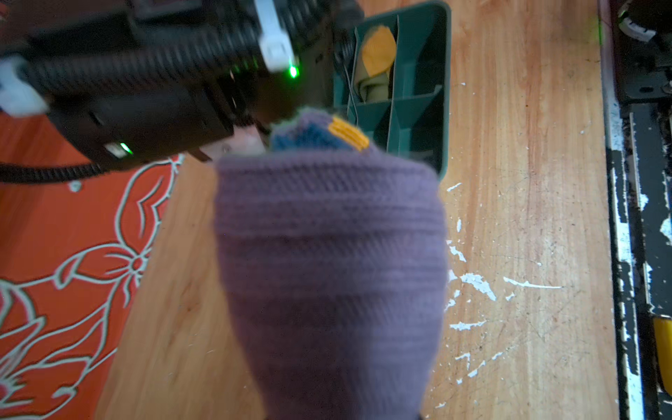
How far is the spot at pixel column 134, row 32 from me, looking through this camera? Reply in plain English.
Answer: The distance from the camera to the spot at pixel column 134, row 32 is 0.079 meters.
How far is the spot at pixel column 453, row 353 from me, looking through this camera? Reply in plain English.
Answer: The distance from the camera to the spot at pixel column 453, row 353 is 0.260 meters.
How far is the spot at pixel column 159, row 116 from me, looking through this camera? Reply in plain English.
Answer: The distance from the camera to the spot at pixel column 159, row 116 is 0.098 meters.
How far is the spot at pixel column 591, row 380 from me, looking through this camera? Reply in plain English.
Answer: The distance from the camera to the spot at pixel column 591, row 380 is 0.217 meters.
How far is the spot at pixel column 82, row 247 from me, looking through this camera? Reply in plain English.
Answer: The distance from the camera to the spot at pixel column 82, row 247 is 0.420 meters.
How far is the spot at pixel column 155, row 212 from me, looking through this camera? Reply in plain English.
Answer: The distance from the camera to the spot at pixel column 155, row 212 is 0.521 meters.
